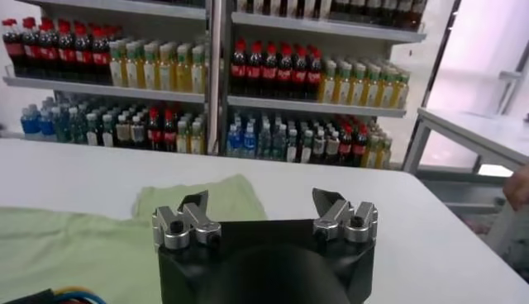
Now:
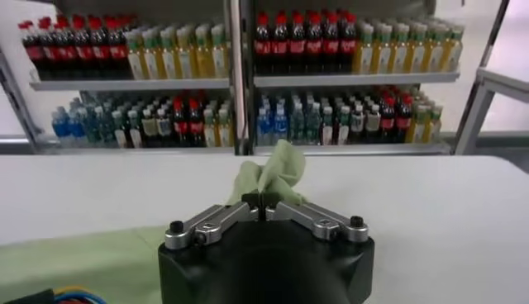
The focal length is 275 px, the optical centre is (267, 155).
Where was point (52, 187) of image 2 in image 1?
[36, 165]
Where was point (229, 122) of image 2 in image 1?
[201, 135]
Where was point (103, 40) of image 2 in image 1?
[87, 46]
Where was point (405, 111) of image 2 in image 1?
[361, 139]
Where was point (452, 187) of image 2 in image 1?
[367, 191]
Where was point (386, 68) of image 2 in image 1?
[345, 100]
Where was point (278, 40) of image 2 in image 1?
[252, 66]
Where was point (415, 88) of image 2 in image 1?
[372, 121]
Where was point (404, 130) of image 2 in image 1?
[359, 156]
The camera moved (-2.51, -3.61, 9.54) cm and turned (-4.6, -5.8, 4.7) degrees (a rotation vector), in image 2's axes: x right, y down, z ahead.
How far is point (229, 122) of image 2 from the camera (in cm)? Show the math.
In image 1: (201, 135)
Lens distortion: small
With the camera's turn undone = (201, 135) rotated by (4.6, 5.8, -4.7) degrees = (227, 118)
Parallax in y = 118 - 122 = -4 px, too small to triangulate
Estimated depth ~ 128.9 cm
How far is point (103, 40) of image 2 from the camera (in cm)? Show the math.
In image 1: (87, 46)
Lens distortion: small
With the camera's turn undone = (87, 46) rotated by (4.6, 5.8, -4.7) degrees = (111, 41)
Parallax in x = 111 - 103 = 8 px, too small to triangulate
Estimated depth ~ 114.0 cm
